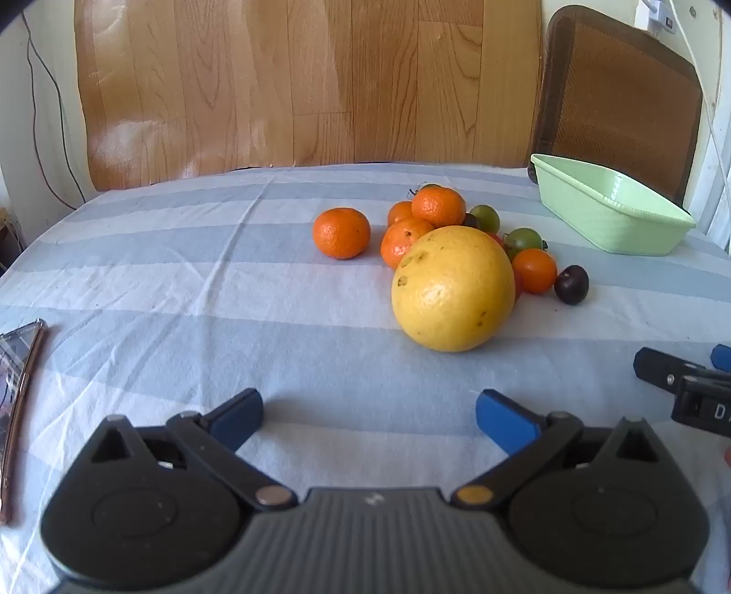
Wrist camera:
the large yellow grapefruit at [452, 289] width, estimated: 2.2 inches
